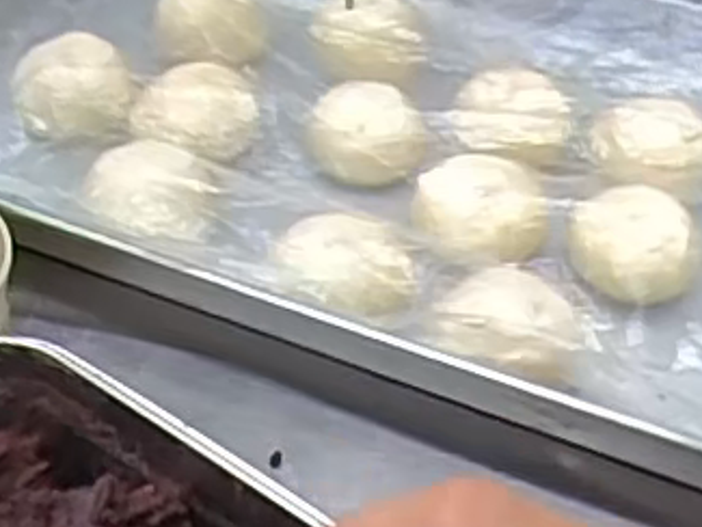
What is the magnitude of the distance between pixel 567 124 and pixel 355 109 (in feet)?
0.431

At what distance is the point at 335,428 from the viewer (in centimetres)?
62.4

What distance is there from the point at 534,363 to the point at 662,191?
174 mm

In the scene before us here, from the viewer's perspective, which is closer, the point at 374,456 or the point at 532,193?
the point at 374,456

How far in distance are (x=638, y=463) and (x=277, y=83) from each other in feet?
1.136

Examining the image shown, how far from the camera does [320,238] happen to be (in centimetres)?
65.8

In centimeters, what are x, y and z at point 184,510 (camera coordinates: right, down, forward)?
(-6.7, 9.9, 49.4)

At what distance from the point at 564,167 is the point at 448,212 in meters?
0.084

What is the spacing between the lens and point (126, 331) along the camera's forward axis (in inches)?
26.90

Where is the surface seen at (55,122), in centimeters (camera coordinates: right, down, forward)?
(-18.8, -9.0, 77.2)

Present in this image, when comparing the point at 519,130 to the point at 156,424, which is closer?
the point at 156,424

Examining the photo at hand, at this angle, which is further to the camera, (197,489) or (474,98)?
(474,98)

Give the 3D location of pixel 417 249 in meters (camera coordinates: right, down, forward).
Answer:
(0.036, -0.008, 0.662)

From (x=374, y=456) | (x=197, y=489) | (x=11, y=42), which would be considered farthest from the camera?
(x=11, y=42)

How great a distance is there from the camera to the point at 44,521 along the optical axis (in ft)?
1.585

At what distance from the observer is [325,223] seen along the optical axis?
0.666 meters

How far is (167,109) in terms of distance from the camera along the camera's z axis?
0.779 m

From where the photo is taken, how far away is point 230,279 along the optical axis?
0.636 meters

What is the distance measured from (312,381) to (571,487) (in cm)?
14.4

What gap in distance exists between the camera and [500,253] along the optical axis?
68.6cm

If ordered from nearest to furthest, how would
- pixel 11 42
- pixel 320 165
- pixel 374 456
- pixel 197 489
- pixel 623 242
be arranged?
1. pixel 197 489
2. pixel 374 456
3. pixel 623 242
4. pixel 320 165
5. pixel 11 42

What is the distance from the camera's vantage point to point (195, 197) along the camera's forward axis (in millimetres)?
684

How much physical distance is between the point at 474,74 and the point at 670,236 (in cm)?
19.3
